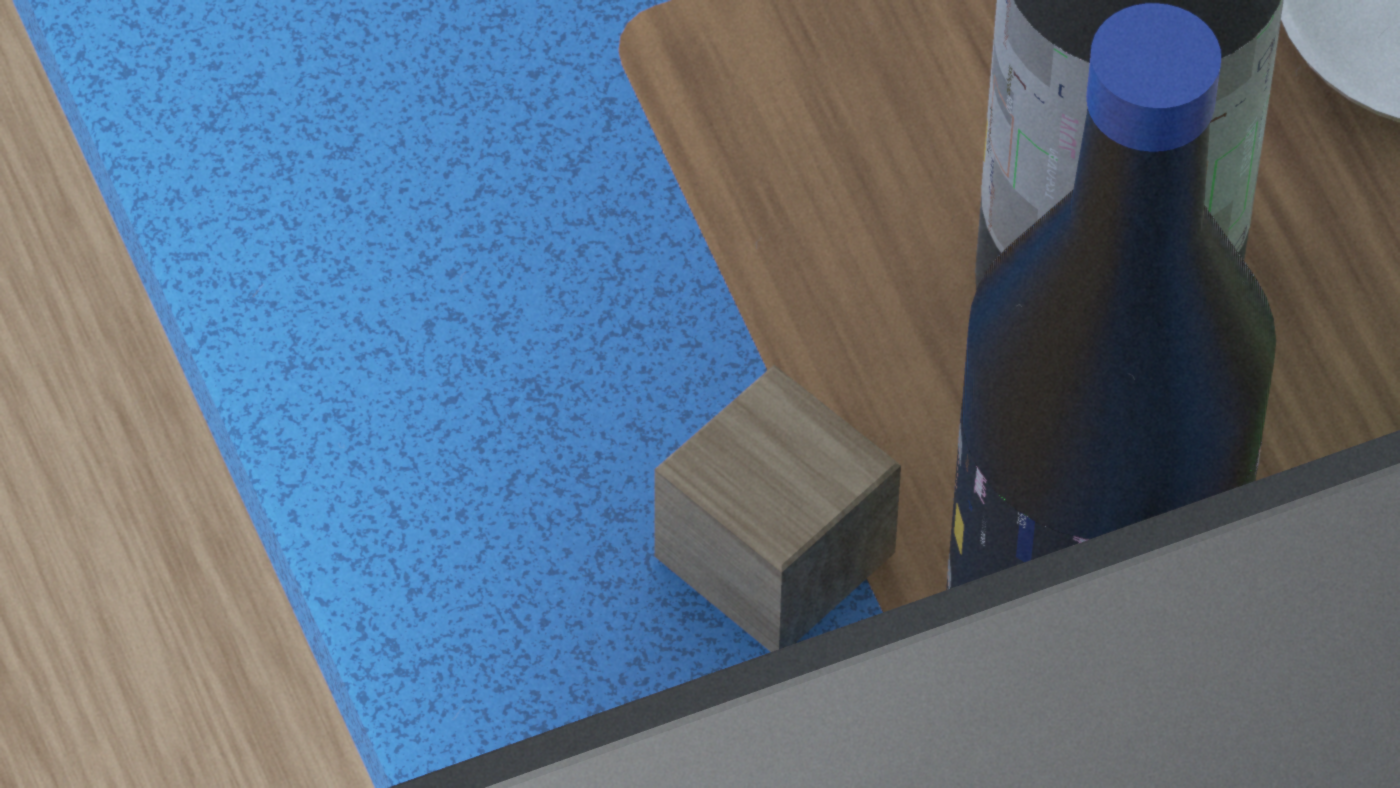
is pixel (66, 750) behind pixel (605, 704) depth-wise
[A] Yes [B] No
Answer: [A]
Say whether the cube at (776, 510) is located less than 2 meters from the camera that shot this.
[A] No [B] Yes
Answer: [B]
what is distance between pixel (713, 309) and the cube at (776, 510)
[A] 0.06 meters [B] 0.11 meters
Answer: [B]
How far away from the viewer does pixel (1397, 135) sit?
[A] 1.70 meters [B] 1.13 meters
Answer: [A]
Pixel (903, 629) is how far from pixel (66, 750)?
[A] 3.60 meters [B] 1.64 meters [C] 17.22 meters [D] 7.87 meters
Answer: [B]
